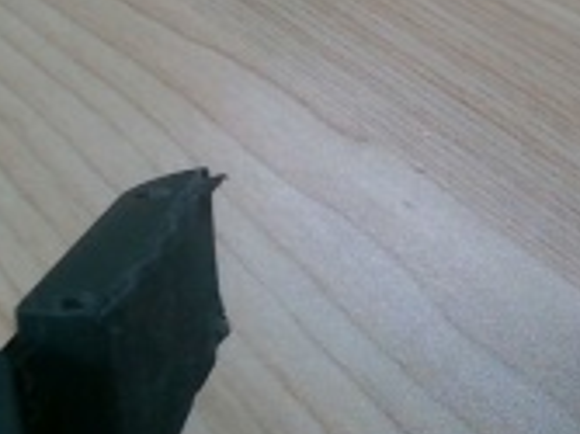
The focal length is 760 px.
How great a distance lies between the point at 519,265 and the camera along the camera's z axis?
5.22 inches

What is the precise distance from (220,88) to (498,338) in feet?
0.262

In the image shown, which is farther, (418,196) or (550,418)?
(418,196)

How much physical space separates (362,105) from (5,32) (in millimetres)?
90

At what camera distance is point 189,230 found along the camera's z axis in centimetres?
9.0

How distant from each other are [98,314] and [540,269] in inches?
3.42

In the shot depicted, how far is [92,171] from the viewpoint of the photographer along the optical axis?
16.1 centimetres

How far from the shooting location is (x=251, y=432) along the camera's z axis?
0.422 ft

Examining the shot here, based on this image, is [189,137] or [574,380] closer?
[574,380]

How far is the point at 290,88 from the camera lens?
16.2 centimetres

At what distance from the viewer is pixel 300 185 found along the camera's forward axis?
150mm

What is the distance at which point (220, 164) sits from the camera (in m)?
0.156

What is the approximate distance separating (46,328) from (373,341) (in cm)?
7.2

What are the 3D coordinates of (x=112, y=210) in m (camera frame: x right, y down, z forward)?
(-0.020, -0.001, 0.092)

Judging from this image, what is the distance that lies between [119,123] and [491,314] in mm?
88

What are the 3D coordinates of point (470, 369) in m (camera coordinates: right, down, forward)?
(0.031, 0.026, 0.126)

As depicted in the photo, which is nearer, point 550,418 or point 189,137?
point 550,418

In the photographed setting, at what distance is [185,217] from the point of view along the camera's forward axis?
0.089 m

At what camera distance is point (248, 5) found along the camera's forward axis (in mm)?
176

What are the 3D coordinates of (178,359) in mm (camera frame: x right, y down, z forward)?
(-12, 15, 86)

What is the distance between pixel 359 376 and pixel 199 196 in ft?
0.166
